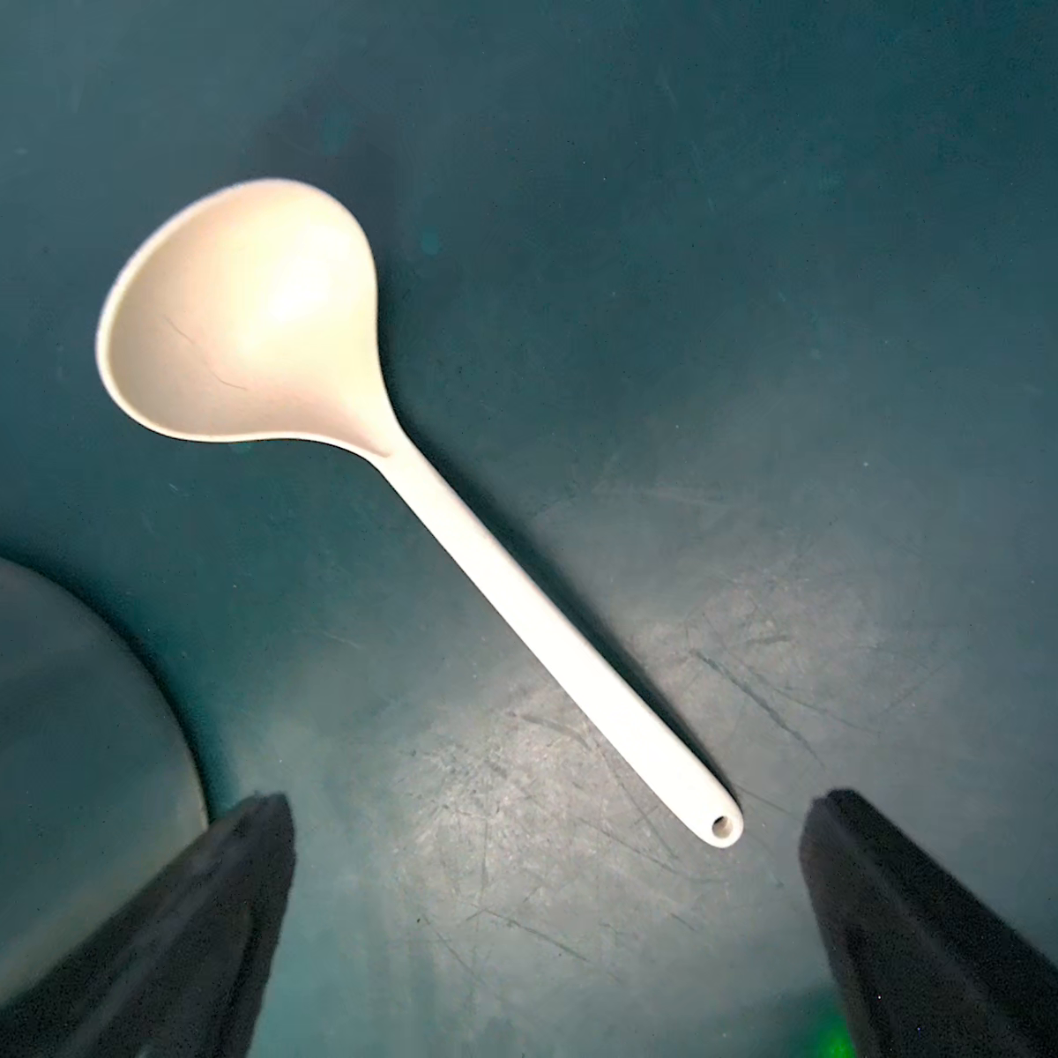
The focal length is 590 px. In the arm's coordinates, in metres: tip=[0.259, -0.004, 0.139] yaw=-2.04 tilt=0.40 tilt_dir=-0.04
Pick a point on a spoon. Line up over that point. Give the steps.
Spoon: at (516, 606)
Going straight down, the gripper lands at: (611, 611)
Offset right in the image ≈ -0.034 m
Offset up in the image ≈ 0.004 m
Image right, in the arm's axes = (cos(yaw), sin(yaw)) = (cos(-2.04), sin(-2.04)) = (-0.452, -0.892)
Image up, in the arm's axes = (-sin(yaw), cos(yaw)) = (0.892, -0.452)
Move = offset right × image right + offset up × image up = -0.034 × (-0.452, -0.892) + 0.004 × (0.892, -0.452) = (0.019, 0.029) m
Goal = tip + move = (0.259, -0.004) + (0.019, 0.029) = (0.278, 0.025) m
Length of the move = √(0.019² + 0.029²) = 0.035 m
Lined up already (within 0.02 m)? 0.035 ≥ 0.02, so no
